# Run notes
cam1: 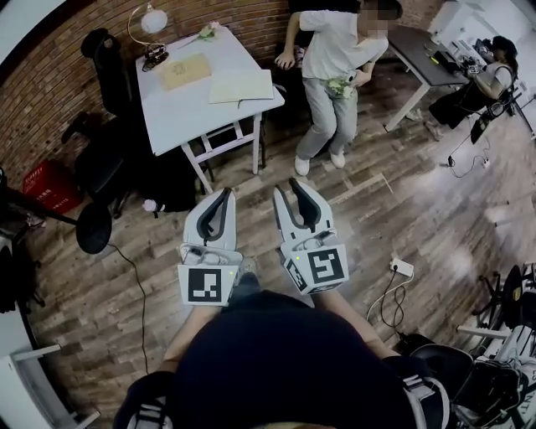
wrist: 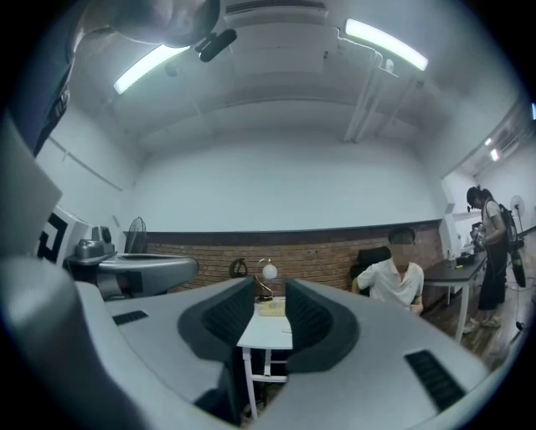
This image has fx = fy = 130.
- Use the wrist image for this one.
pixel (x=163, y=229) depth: 1.4 m
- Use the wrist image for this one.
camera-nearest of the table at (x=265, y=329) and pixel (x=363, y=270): The table at (x=265, y=329)
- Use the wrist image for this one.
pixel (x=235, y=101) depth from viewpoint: 1.4 m
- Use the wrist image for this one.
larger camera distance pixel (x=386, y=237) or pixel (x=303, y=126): Pixel (x=303, y=126)
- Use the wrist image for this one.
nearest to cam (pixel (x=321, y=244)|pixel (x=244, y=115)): Pixel (x=321, y=244)
